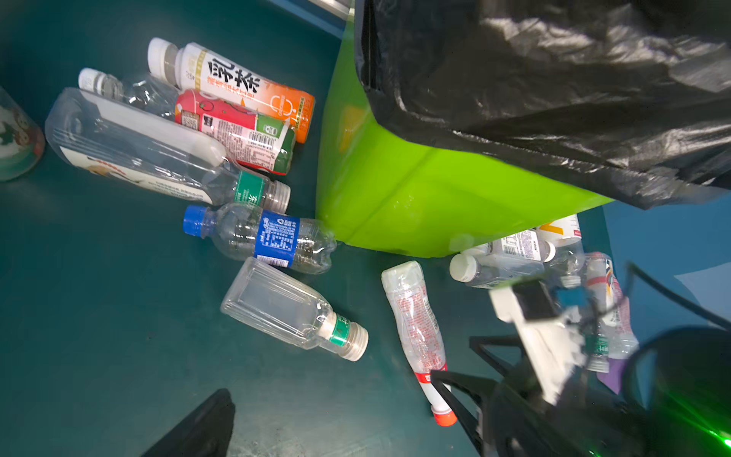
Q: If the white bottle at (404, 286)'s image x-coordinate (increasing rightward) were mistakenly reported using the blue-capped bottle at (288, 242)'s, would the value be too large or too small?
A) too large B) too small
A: B
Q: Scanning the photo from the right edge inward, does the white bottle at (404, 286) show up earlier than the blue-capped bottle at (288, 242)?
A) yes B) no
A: A
